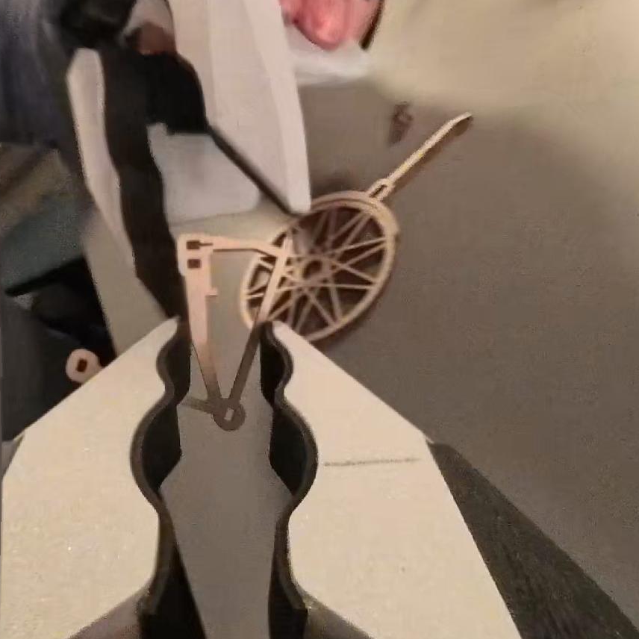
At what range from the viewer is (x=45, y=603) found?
63 millimetres

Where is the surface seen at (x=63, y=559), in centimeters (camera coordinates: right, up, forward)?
(-3.2, -3.1, 6.9)

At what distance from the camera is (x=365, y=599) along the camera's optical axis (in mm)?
69

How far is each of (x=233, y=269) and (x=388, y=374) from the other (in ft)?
0.329

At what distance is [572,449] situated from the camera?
0.164m

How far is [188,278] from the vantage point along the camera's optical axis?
0.146 m

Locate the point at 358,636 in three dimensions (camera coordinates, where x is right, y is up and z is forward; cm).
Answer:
(0.4, -3.6, 6.5)

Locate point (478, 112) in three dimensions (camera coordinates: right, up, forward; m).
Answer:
(0.057, 0.075, 0.247)

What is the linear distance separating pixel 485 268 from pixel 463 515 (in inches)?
5.30

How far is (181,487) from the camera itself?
0.217m

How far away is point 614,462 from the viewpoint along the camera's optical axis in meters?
0.158

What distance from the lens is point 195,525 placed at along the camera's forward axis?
0.205m

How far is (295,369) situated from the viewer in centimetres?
11.5

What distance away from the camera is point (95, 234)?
35.0cm
